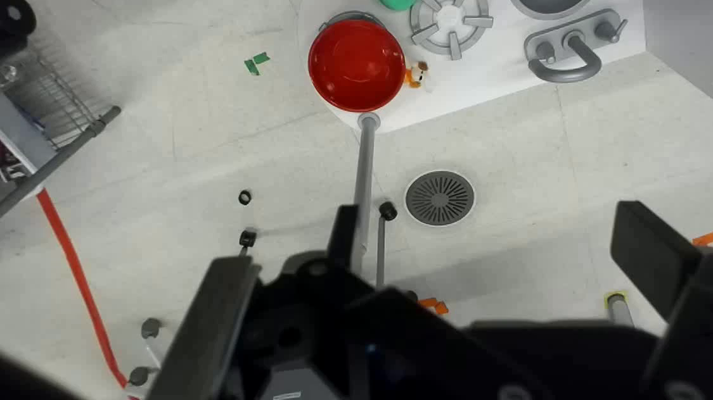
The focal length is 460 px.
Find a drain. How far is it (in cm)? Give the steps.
Position in the image: (440, 190)
Edges: (405, 198), (473, 198)
Size in pixels = 473 - 405 = 68 px
True size: about 22.8 cm
Depth = focal length * true size / size in pixels = 460 * 22.8 / 68 = 154.2 cm
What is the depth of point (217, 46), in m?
1.268
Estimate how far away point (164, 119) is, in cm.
139.3
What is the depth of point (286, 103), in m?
1.360
